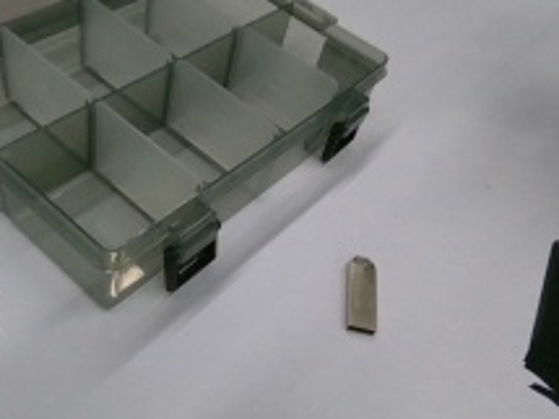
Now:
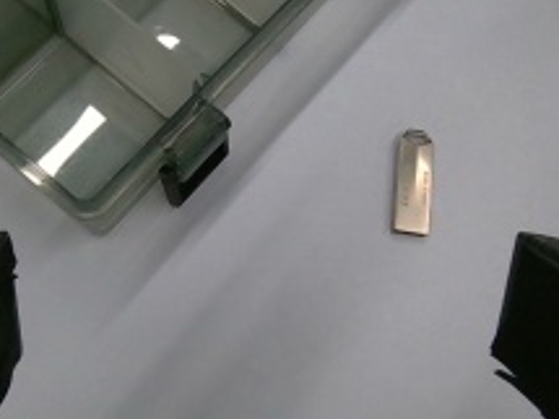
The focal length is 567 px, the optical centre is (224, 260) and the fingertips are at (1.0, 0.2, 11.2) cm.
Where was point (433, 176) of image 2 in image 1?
[378, 292]
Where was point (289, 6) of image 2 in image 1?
[268, 150]
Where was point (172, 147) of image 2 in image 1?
[176, 227]
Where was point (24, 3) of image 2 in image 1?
[66, 147]
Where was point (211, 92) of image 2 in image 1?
[208, 197]
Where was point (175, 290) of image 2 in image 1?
[165, 358]
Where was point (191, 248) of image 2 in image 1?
[180, 327]
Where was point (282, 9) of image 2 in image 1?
[263, 150]
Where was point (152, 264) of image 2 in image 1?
[147, 335]
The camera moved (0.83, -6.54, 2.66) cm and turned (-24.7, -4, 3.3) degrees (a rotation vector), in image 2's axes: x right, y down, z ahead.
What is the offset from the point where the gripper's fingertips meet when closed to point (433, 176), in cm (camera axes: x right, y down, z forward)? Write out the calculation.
Same point in image 1: (378, 292)
Lens distortion: small
Corrected for the turn = (378, 292) rotated by (24.7, 4, -3.3) degrees = (430, 23)
Shift in y = 23 - 176 = -153 px
Pixels from centre = 23 - 260 = -237 px
Depth = (focal length * move down - pixels from centre * move ahead) / shift = (567 * (-6.54) - (-237) * 2.66) / (-153) = (-3708.18 - (-630.42)) / (-153) = -3077.76 / (-153) = 20.1 cm
Right of the camera = (x - centre x) * depth / focal length = (433 - 224) * 20.1 / 567 = 7.4 cm
Down from the camera = (y - centre y) * depth / focal length = (176 - 260) * 20.1 / 567 = -3.0 cm
From the fingertips = (right, down, depth) - fingertips = (7.4, -3.0, 20.1) - (1.0, 0.2, 11.2) = (6.4, -3.2, 8.9) cm
Between the fingers? no
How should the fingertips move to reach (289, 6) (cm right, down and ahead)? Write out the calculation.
Same point in image 1: (268, 150)
Lens distortion: small
Corrected for the turn = (268, 150) rotated by (24.7, 4, -3.3) degrees = (306, -154)
Shift in y = -154 - 6 = -160 px
Pixels from centre = -154 - 260 = -414 px
Depth = (focal length * move down - pixels from centre * move ahead) / shift = (567 * (-6.54) - (-414) * 2.66) / (-160) = (-3708.18 - (-1101.24)) / (-160) = -2606.94 / (-160) = 16.3 cm
Right of the camera = (x - centre x) * depth / focal length = (289 - 224) * 16.3 / 567 = 1.9 cm
Down from the camera = (y - centre y) * depth / focal length = (6 - 260) * 16.3 / 567 = -7.3 cm
From the fingertips = (right, down, depth) - fingertips = (1.9, -7.3, 16.3) - (1.0, 0.2, 11.2) = (0.9, -7.5, 5.1) cm
Between the fingers? no
